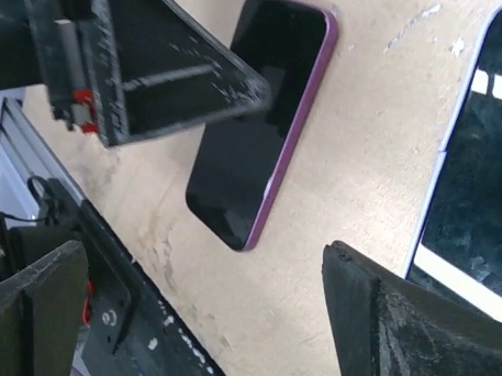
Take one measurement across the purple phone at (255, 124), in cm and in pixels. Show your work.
True size ≈ 14.5 cm
Endpoints: (218, 236), (296, 2)
Size in pixels = √((296 - 218)² + (236 - 2)²) = 247 px
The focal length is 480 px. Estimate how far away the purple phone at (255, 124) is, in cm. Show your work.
Depth = focal length · true size / size in pixels = 480 · 14.5 / 247 = 28.2 cm
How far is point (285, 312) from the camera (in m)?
0.275
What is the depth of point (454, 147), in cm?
19.0
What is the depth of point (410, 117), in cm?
21.7
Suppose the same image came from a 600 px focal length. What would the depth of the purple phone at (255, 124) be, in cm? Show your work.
Depth = focal length · true size / size in pixels = 600 · 14.5 / 247 = 35.2 cm
